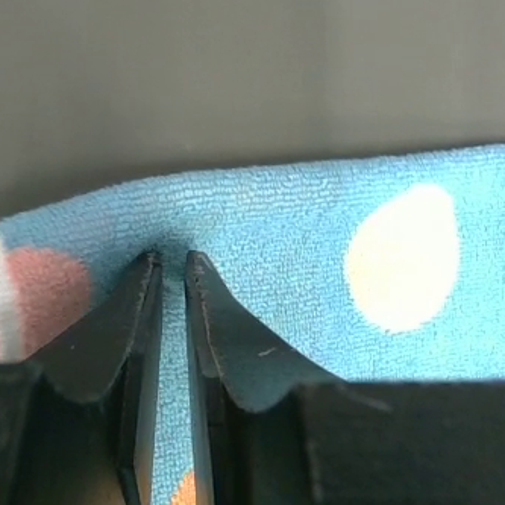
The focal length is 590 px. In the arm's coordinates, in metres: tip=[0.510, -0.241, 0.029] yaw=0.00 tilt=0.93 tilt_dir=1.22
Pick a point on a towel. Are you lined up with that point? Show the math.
Towel: pixel (464, 264)
Where the gripper would land, going straight down: (170, 266)
Gap right in the picture: about 0.103 m
Gap up in the picture: about -0.006 m
Picture right, in the arm's axes = (cos(yaw), sin(yaw)) = (cos(0.00), sin(0.00)) = (1.000, 0.000)
Picture up, in the arm's axes = (-sin(yaw), cos(yaw)) = (0.000, 1.000)
Move = gap right * picture right + gap up * picture up = 0.103 * (1.000, 0.000) + (-0.006) * (0.000, 1.000) = (0.103, -0.006) m
Target = tip + move = (0.510, -0.241) + (0.103, -0.006) = (0.613, -0.247) m
Distance to move = sqrt(0.103^2 + (-0.006)^2) = 0.103 m
Lined up (within 0.02 m)? 0.103 >= 0.02, so no
